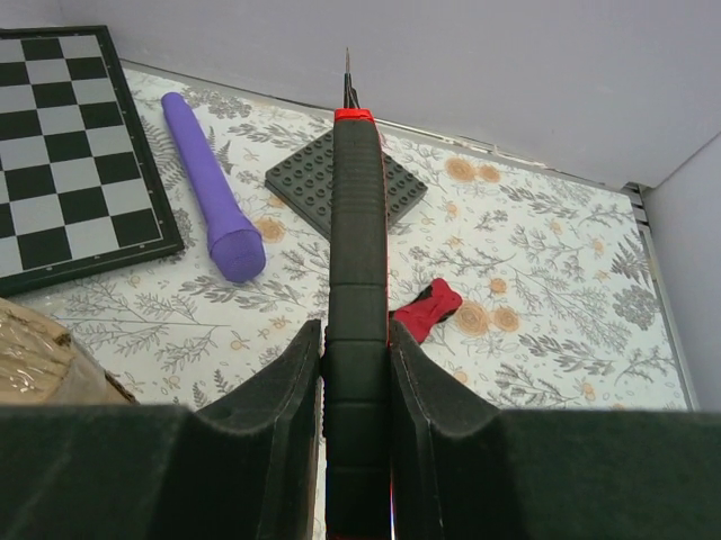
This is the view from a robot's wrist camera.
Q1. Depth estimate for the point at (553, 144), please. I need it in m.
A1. 0.589

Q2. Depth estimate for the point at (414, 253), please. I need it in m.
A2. 0.472

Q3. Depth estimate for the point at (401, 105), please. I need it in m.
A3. 0.558

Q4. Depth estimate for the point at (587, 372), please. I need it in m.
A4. 0.451

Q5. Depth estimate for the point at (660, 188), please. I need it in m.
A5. 0.620

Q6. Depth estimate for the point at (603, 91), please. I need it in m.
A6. 0.515

